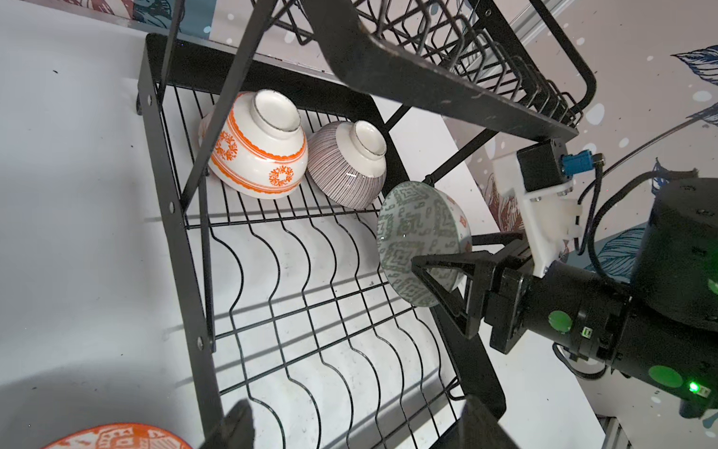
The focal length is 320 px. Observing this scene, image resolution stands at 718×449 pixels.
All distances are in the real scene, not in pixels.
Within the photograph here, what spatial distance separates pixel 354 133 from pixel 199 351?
256 mm

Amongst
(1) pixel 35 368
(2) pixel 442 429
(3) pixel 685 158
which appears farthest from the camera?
(3) pixel 685 158

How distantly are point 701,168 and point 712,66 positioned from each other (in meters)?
0.143

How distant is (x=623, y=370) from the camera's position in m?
0.216

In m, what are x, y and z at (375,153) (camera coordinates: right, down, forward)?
(0.018, -0.076, 0.371)

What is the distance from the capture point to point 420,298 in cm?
33.7

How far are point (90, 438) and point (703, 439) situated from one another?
2.816 ft

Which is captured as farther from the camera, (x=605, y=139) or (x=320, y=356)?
(x=605, y=139)

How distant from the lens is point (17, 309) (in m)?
0.204

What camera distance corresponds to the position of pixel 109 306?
233 mm

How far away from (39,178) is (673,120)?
2.697 feet

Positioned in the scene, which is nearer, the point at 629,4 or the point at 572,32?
the point at 629,4

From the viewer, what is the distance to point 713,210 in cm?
16.2

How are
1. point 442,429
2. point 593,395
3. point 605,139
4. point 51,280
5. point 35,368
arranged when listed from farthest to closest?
1. point 593,395
2. point 605,139
3. point 442,429
4. point 51,280
5. point 35,368

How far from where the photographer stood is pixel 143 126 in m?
0.308

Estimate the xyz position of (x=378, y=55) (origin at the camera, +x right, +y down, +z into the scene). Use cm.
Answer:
(0.6, -5.2, 10.7)

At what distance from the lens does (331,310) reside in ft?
1.100

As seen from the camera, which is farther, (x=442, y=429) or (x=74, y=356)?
(x=442, y=429)

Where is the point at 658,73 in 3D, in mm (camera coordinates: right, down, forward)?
(497, -234, 541)

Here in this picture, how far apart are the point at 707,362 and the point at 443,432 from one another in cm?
24.0

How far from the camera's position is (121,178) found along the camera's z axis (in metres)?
0.276

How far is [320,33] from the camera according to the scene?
0.112 meters

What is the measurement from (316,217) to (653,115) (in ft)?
1.963
